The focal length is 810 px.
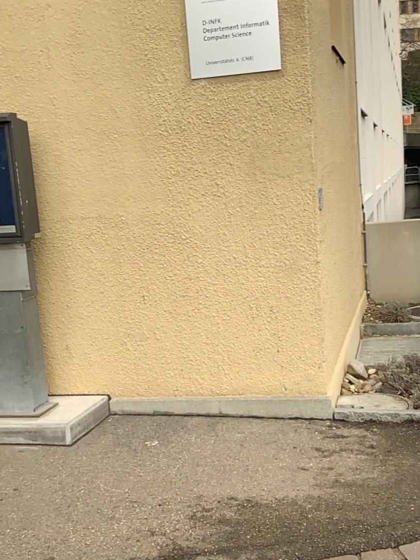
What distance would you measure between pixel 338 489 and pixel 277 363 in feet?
3.61

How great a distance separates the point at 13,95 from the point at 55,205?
678 mm

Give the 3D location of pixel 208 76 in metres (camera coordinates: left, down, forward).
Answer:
(0.01, -1.11, 4.47)

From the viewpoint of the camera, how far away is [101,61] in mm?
4614

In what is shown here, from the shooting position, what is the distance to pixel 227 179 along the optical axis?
4551 millimetres

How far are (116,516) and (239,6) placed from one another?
2.68m

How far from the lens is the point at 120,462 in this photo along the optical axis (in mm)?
4156

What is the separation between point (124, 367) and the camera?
484cm

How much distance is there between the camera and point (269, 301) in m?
4.60

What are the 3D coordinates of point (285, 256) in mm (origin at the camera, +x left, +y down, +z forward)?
(-418, -133, 4529)

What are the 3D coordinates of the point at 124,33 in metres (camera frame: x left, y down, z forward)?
(0.47, -1.36, 4.56)

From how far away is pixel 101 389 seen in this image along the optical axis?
489 cm

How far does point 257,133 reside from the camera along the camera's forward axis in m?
4.48

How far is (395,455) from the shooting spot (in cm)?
405

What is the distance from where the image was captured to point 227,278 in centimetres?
463
